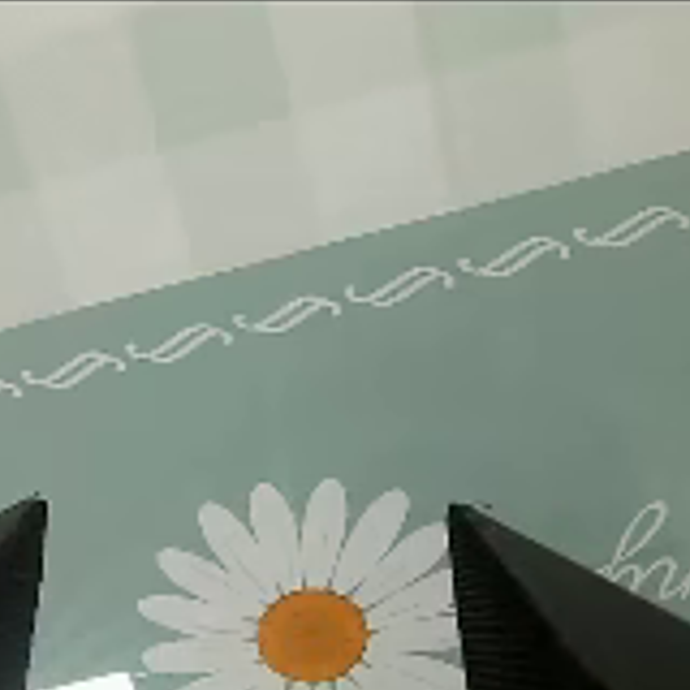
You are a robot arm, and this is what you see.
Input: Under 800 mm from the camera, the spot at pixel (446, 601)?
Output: Yes
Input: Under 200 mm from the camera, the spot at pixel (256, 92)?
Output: No
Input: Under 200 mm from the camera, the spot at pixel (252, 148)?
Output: No
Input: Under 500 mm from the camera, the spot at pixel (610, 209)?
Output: Yes
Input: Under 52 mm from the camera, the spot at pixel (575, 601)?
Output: No
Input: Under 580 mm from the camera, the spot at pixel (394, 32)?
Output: Yes
